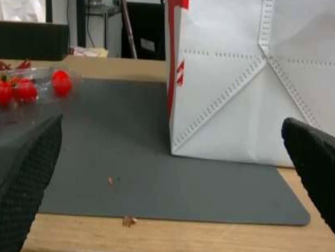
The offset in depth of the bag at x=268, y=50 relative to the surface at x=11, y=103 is -0.113 m.
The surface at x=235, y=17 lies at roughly 0.277 m from the camera.
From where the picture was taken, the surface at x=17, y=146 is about 0.089 m away.
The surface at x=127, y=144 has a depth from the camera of 0.337 m.
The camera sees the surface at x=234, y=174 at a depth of 0.298 m.
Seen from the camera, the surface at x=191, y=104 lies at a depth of 0.301 m.
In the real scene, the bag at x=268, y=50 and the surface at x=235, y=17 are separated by 0.045 m, point to point.
